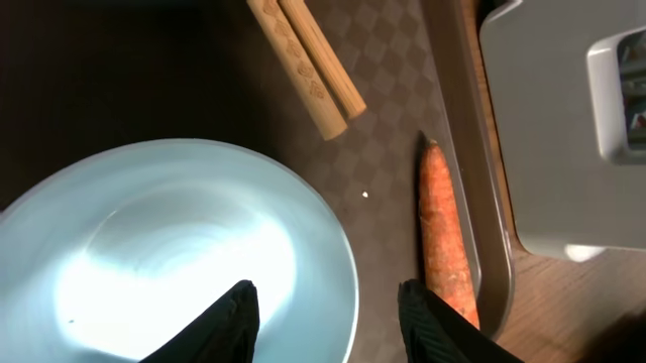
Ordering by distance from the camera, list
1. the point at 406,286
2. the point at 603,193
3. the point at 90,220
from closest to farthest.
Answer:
the point at 406,286, the point at 90,220, the point at 603,193

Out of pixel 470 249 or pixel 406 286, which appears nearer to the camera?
pixel 406 286

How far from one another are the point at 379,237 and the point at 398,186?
3.1cm

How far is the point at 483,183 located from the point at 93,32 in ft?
0.697

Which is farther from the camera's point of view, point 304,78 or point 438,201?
point 438,201

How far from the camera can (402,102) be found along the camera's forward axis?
0.187 metres

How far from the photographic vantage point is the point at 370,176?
18.1 centimetres

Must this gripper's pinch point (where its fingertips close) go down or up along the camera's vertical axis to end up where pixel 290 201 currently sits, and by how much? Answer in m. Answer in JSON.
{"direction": "up", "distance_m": 0.026}

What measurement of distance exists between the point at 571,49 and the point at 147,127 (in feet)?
0.698

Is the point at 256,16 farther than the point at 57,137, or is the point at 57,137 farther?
the point at 57,137

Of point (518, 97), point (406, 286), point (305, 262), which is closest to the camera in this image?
point (406, 286)

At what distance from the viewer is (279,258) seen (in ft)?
0.496

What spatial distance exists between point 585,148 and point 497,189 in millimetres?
50

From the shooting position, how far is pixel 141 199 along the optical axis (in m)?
0.128

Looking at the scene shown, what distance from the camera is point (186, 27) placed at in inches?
5.58

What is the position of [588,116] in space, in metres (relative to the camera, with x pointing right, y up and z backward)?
(0.141, 0.035, -0.173)

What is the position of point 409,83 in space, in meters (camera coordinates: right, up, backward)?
(0.048, 0.057, -0.189)

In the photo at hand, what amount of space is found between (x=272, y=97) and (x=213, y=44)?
0.034m

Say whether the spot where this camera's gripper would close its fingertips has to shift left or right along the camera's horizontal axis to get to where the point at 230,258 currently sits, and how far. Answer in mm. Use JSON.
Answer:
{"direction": "left", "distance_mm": 42}

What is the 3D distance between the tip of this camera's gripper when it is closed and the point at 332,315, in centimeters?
4.4

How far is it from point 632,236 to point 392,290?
5.13 inches

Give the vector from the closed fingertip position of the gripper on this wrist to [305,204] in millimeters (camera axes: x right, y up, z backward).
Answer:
(-6, 26, -25)

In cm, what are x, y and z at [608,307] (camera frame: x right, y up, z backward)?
(24.8, -11.0, -28.5)

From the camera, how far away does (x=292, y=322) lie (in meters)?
0.149

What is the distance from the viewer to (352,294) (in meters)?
0.126

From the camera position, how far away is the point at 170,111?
0.141 metres

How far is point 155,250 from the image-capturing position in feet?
0.449
